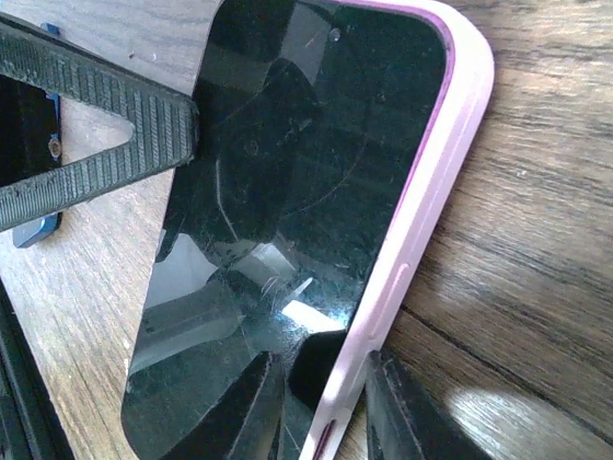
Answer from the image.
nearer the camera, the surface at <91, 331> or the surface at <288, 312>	The surface at <288, 312>
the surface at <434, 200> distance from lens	8.0 centimeters
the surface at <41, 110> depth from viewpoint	13.1 centimeters
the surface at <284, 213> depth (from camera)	9.8 centimeters
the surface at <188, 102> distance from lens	11.0 centimeters
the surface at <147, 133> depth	10.5 centimeters
